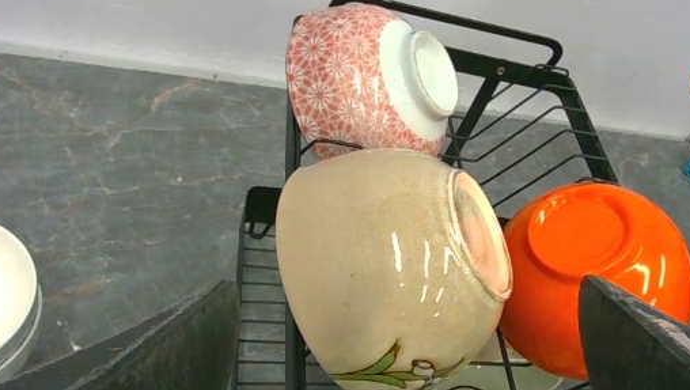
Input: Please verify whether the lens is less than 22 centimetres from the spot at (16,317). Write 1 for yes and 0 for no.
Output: 0
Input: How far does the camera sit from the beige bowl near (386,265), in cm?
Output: 21.6
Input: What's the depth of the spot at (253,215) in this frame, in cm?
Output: 53.5
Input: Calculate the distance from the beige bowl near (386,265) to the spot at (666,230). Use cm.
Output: 16.4
